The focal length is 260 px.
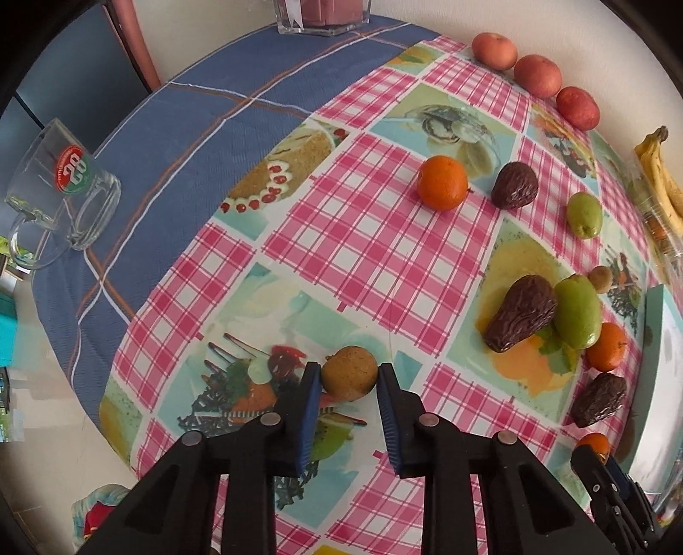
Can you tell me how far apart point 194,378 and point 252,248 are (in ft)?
0.277

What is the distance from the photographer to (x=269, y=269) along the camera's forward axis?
147mm

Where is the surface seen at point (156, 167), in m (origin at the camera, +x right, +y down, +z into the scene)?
(-0.170, -0.120, 0.167)

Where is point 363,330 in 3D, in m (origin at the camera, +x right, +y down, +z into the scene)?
(0.009, 0.016, 0.141)

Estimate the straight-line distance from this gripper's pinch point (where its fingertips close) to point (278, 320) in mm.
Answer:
45

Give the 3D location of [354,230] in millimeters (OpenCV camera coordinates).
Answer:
(5, -42, 154)

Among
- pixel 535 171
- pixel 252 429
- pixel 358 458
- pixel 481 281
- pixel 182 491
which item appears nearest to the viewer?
pixel 182 491

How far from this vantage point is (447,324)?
14.3 cm

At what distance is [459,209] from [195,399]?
20.4cm

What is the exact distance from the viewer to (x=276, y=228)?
6.02 inches

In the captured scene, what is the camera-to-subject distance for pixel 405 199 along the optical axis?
0.526 ft

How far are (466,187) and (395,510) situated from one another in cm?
19.4

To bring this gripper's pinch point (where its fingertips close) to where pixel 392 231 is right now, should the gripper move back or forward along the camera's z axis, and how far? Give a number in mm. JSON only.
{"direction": "forward", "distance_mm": 24}

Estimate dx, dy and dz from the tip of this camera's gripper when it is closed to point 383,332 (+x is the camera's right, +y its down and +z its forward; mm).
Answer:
(21, -18, 10)

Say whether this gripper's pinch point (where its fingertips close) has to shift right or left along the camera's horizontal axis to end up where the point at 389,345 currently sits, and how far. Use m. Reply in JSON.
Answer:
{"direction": "right", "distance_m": 0.024}

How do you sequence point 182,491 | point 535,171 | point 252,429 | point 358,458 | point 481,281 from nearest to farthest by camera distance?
1. point 182,491
2. point 252,429
3. point 358,458
4. point 481,281
5. point 535,171

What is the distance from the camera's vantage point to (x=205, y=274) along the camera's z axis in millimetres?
144

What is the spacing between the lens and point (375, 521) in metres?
0.108

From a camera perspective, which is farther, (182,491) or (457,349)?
(457,349)

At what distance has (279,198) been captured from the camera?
158mm

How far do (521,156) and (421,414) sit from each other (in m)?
0.244

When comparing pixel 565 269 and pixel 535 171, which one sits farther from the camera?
pixel 535 171

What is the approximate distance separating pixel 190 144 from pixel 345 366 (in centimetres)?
22.5

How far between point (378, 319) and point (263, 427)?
89 millimetres

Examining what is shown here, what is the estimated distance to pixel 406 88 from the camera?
0.191 meters

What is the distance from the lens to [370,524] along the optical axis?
0.353 feet
